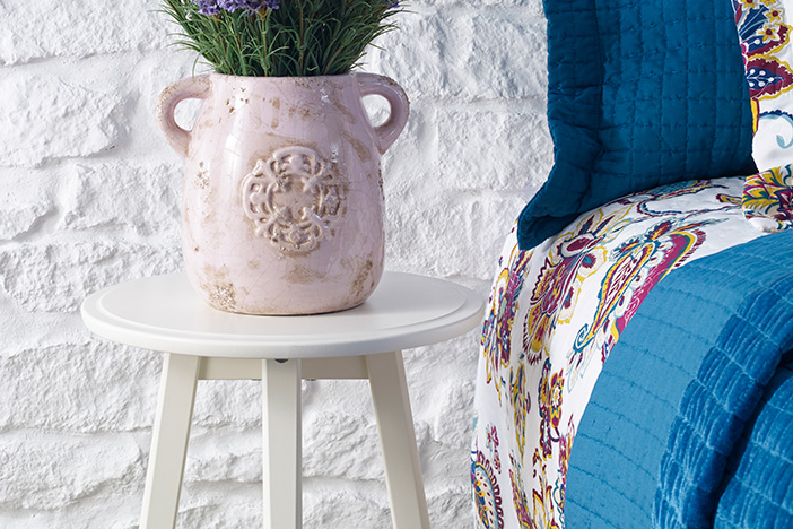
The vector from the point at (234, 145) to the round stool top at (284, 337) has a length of 0.18 meters.
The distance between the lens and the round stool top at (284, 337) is 1.15 meters.
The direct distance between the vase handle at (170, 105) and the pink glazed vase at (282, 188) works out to 0.15 meters.
